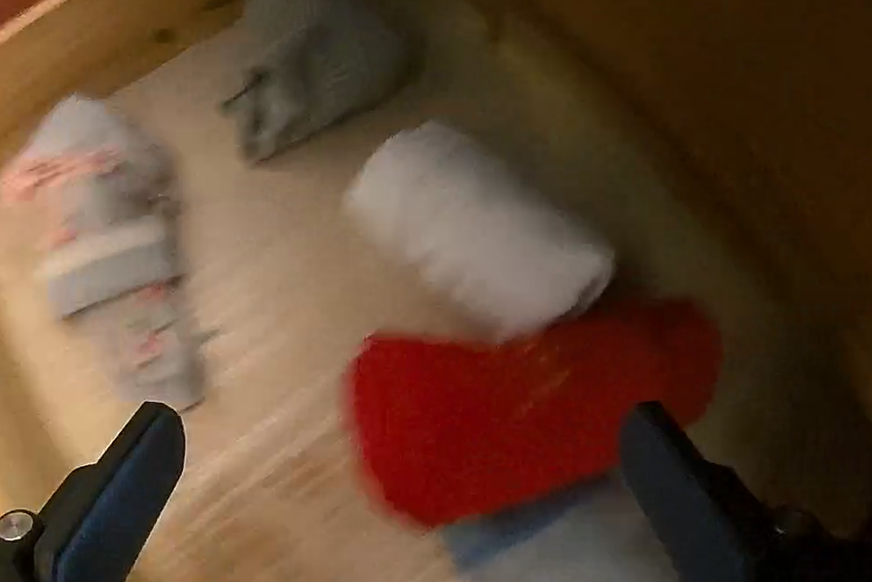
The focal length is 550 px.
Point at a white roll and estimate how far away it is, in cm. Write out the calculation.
Location: (479, 233)
Opposite edges: (373, 152), (581, 312)
Span in the image = √((581 − 373)² + (312 − 152)²) = 262 px
True span ≈ 8.9 cm
Distance = focal length × true span ÷ span in the image = 550 × 8.9 ÷ 262 = 18.7 cm
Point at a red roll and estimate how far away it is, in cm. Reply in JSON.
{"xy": [523, 413], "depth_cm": 16.3}
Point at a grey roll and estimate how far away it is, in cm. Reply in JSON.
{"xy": [317, 54], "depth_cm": 22.2}
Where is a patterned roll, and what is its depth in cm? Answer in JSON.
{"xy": [111, 233], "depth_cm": 17.8}
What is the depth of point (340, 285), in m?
0.22
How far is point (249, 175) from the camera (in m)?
0.23
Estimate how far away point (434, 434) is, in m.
0.16
